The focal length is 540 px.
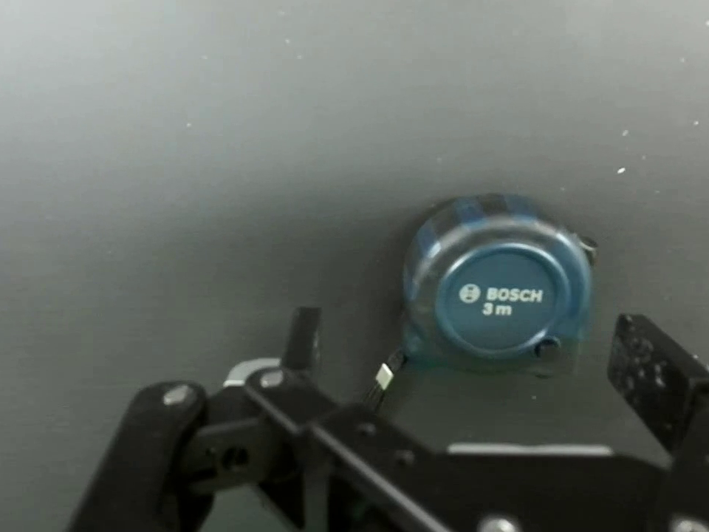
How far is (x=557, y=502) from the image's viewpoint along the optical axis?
0.276 ft

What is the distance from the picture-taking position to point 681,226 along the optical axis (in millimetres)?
201

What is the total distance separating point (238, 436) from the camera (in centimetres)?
11.3

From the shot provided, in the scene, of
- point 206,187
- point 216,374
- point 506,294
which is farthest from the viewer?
point 216,374

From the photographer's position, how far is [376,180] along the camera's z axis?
0.649 feet

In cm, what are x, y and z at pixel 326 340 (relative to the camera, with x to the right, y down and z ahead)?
(-1.1, 3.0, 21.9)

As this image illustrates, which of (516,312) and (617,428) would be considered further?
(617,428)

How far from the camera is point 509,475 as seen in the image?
8.9 centimetres

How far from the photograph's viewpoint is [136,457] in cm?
9.1

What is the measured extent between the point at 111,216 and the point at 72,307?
0.042 meters

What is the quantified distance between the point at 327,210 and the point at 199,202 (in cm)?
4.7

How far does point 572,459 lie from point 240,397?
6.6 centimetres

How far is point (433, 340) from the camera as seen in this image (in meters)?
0.186

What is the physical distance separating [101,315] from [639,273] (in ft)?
0.692

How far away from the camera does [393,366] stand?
204 mm

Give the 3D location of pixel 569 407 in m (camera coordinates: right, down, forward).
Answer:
(0.091, 0.060, 0.227)

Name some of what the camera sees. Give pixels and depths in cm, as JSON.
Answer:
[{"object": "tape", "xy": [498, 288], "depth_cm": 17.6}]

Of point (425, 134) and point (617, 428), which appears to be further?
point (617, 428)
